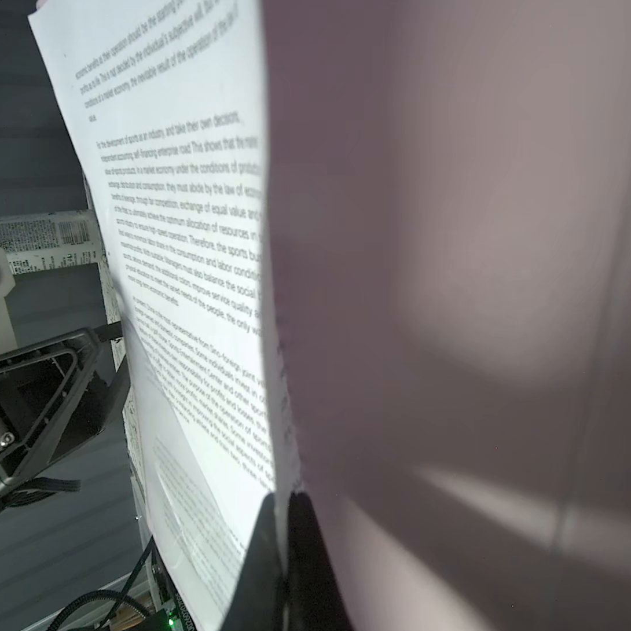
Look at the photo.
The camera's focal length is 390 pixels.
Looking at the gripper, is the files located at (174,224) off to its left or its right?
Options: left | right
left
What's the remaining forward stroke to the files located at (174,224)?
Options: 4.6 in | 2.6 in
2.6 in
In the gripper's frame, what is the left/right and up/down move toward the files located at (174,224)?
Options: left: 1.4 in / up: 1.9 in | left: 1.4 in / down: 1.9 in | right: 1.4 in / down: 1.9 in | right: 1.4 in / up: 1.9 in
left: 1.4 in / up: 1.9 in
